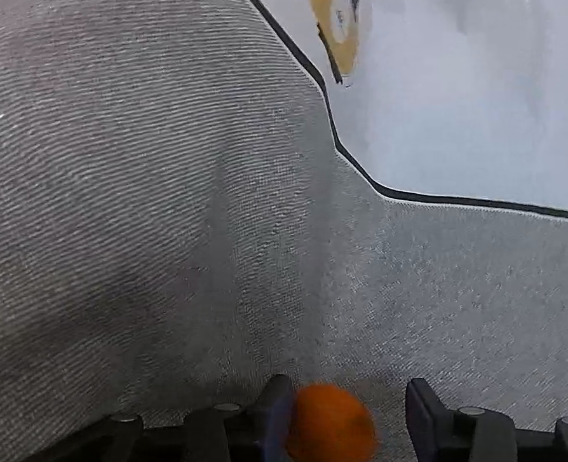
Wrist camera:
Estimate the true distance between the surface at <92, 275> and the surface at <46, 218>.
0.017 m
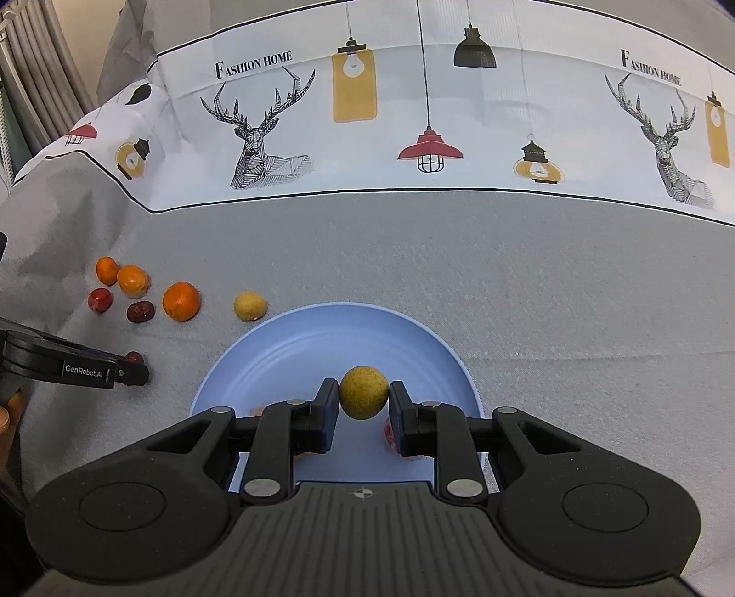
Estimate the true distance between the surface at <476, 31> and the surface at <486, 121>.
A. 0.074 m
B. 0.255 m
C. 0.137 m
C. 0.137 m
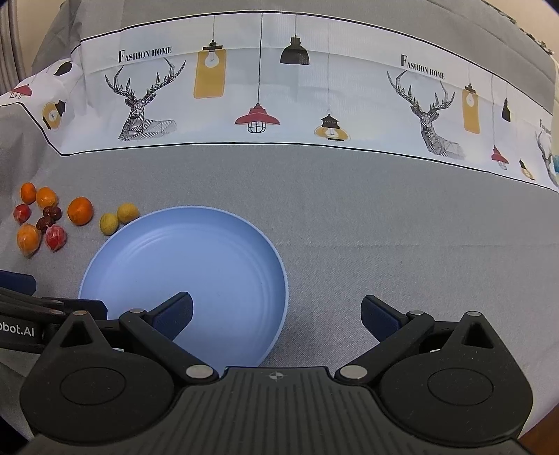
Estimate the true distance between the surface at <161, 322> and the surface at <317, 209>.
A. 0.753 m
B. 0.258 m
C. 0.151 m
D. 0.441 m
B. 0.258 m
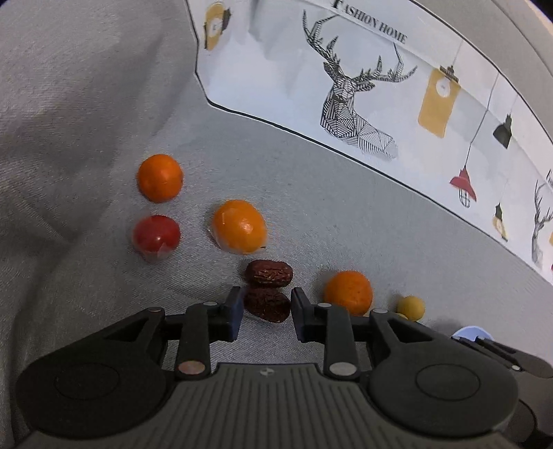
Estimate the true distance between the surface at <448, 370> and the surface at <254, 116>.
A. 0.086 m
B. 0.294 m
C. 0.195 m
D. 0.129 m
B. 0.294 m
